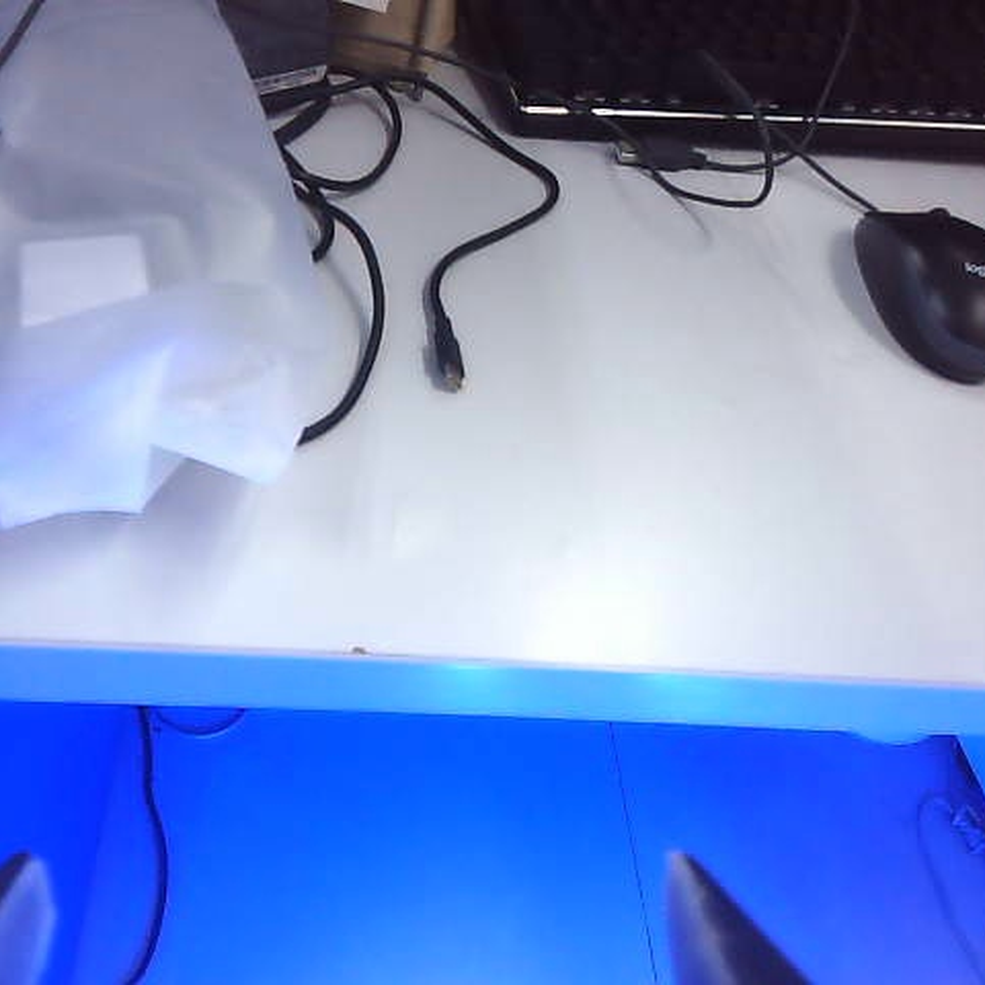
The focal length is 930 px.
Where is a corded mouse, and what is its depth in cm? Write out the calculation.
Pixel: (947, 296)
Endpoints: (908, 353), (972, 225)
Apparent span = sqrt((972 - 908)^2 + (353 - 225)^2) = 143 px
Physical span ≈ 6.0 cm
Distance = focal length * physical span / apparent span = 930 * 6.0 / 143 = 39.0 cm
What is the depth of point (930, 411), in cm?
35.1
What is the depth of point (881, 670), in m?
0.262
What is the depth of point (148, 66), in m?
0.333
